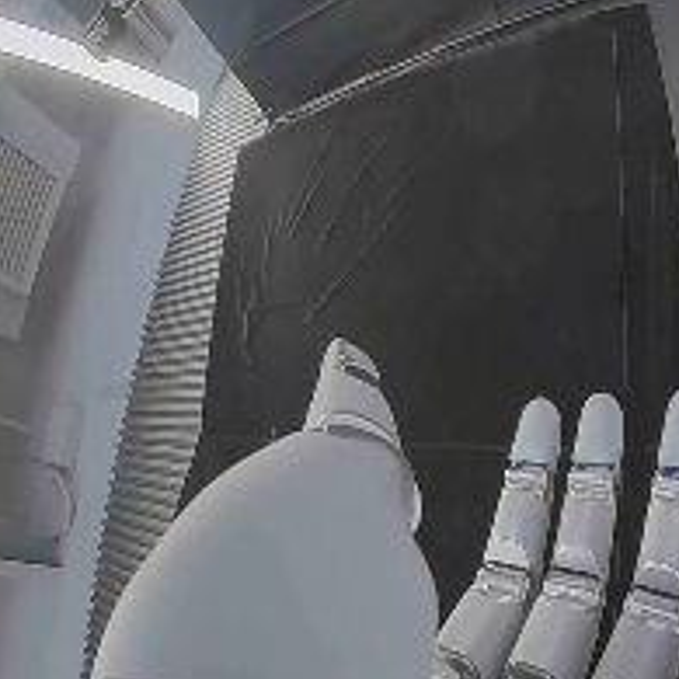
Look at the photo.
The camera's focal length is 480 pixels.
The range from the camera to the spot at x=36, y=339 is 7 ft.
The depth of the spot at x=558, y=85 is 3 ft.
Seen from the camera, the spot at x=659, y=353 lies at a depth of 2 ft.
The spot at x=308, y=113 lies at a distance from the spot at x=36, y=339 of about 5 ft.
